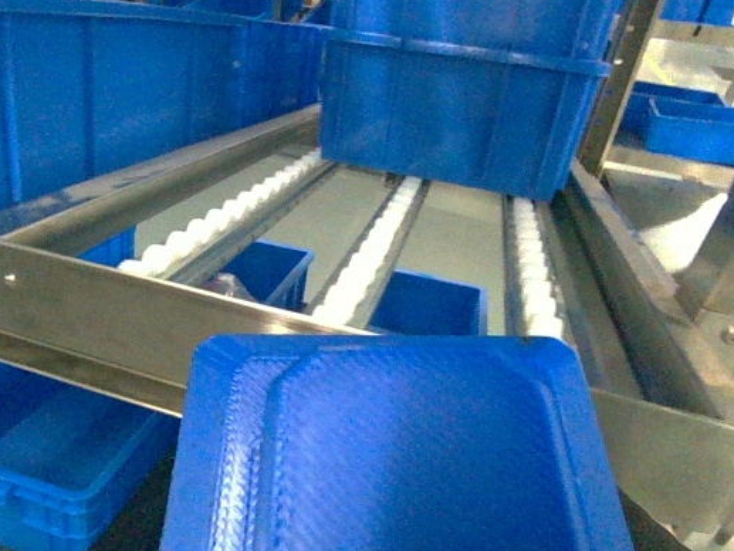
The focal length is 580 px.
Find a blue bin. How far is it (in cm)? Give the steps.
Position in the image: (391, 476)
Endpoints: (173, 477), (612, 477)
Apparent size = 612 - 173 = 439 px
True size: about 4.9 cm
Depth = focal length * true size / apparent size = 580 * 4.9 / 439 = 6.5 cm
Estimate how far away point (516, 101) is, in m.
0.689
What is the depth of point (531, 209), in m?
0.697
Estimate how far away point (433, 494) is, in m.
0.064
